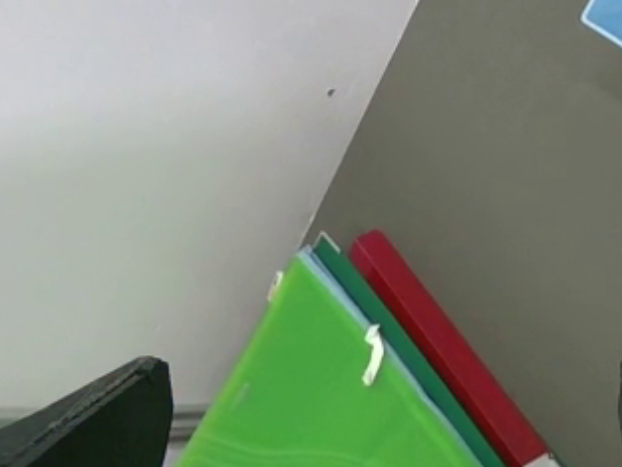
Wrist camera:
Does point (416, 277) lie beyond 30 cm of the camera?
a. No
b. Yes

b.

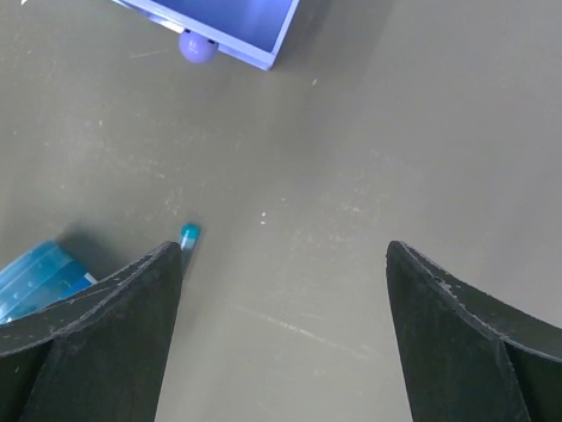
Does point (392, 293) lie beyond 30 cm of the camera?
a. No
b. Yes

a.

